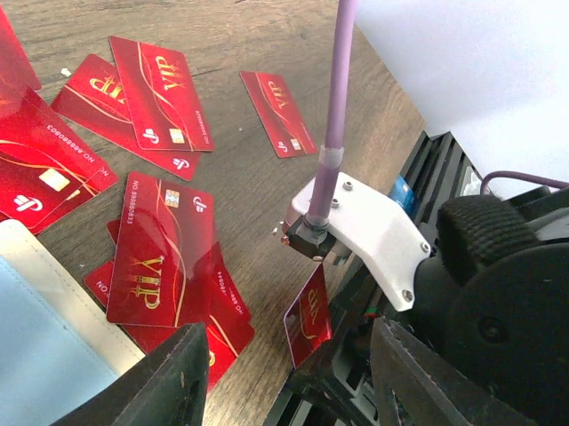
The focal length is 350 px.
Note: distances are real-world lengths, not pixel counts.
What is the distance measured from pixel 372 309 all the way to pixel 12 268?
0.531 feet

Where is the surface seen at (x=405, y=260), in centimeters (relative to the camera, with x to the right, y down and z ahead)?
(5.4, 2.0, 15.8)

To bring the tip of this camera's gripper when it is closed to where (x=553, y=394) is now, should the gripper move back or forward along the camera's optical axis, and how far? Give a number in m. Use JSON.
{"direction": "back", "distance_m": 0.019}

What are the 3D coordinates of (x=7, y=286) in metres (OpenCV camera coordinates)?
(-0.115, 0.029, 0.141)

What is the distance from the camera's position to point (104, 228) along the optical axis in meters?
0.181

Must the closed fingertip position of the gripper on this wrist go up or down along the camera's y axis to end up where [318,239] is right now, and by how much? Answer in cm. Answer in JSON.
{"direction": "up", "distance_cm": 2.3}

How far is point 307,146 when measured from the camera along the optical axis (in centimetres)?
31.9

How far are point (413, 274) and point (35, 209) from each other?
0.178 metres

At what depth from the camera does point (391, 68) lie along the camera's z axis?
1.865 ft

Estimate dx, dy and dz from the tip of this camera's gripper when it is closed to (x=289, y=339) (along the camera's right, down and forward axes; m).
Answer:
(0.000, 0.043, 0.125)

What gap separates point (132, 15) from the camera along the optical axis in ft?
0.814

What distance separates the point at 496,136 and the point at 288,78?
394mm

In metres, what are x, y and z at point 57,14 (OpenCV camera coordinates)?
(-0.141, -0.123, 0.210)

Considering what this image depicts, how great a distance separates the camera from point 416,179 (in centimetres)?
48.0

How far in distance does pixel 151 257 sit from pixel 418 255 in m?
0.138

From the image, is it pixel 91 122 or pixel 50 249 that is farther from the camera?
pixel 91 122

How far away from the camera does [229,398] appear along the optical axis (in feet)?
0.618

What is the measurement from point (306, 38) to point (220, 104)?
0.188 m

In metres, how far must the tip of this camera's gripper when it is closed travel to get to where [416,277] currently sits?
0.083

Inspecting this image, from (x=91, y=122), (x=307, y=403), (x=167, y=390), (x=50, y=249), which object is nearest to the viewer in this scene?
(x=167, y=390)

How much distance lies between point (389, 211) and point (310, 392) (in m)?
0.125

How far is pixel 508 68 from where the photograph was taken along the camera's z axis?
49.8 centimetres

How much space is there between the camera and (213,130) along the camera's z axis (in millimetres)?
255

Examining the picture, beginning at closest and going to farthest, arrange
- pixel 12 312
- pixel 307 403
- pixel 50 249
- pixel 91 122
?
pixel 12 312 → pixel 50 249 → pixel 91 122 → pixel 307 403

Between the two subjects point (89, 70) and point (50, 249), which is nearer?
point (50, 249)

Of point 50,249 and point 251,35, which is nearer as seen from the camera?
point 50,249

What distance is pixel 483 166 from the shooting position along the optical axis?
23.08 inches
